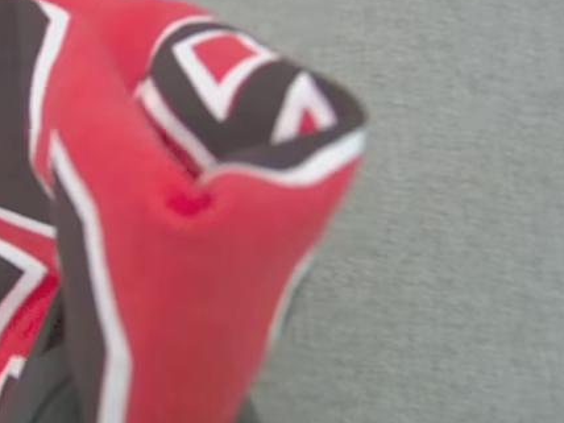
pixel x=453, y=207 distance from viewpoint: 24.4 cm
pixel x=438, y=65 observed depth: 26.5 cm
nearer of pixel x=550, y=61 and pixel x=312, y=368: pixel x=312, y=368
